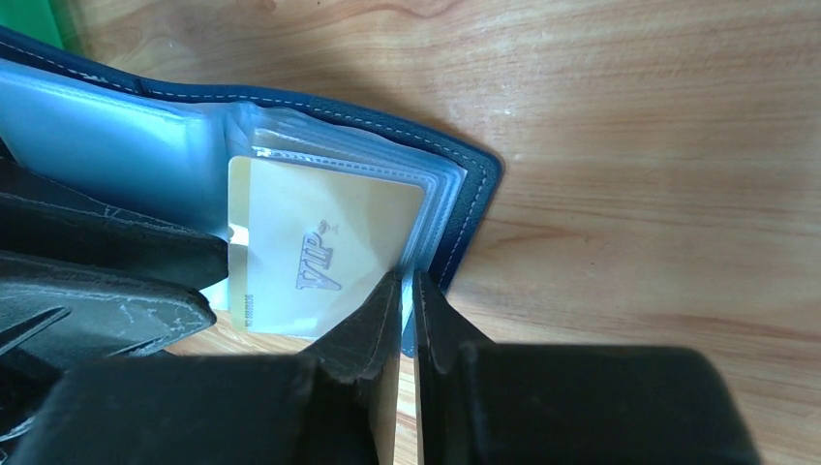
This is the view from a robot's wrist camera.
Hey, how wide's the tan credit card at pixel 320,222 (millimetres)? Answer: 52 millimetres
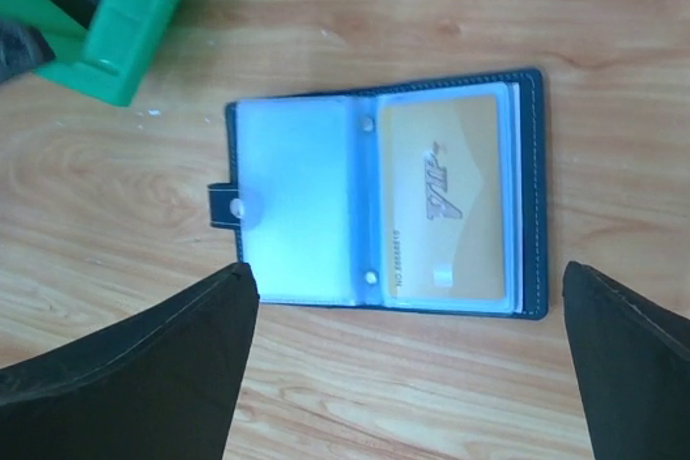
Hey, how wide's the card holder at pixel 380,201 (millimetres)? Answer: 100 millimetres
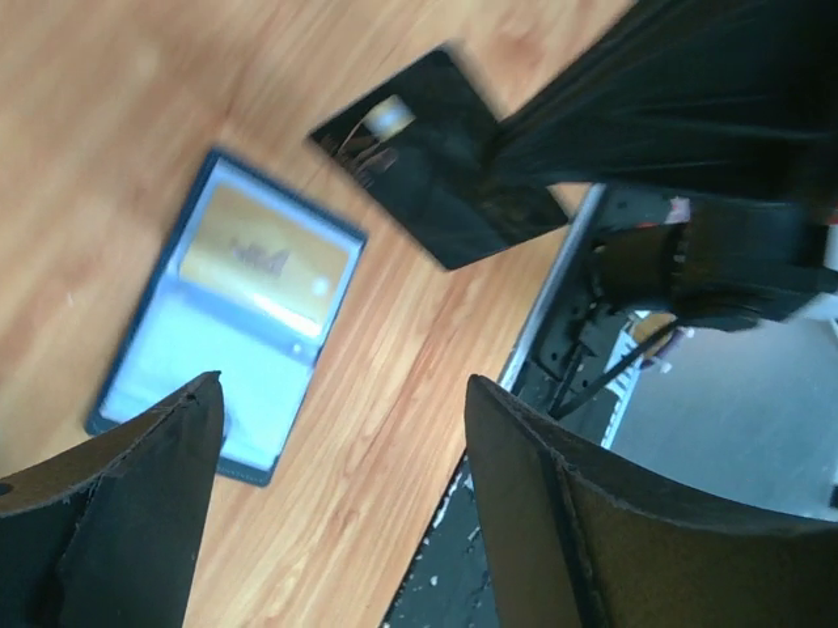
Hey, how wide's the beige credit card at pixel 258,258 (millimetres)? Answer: 53 millimetres
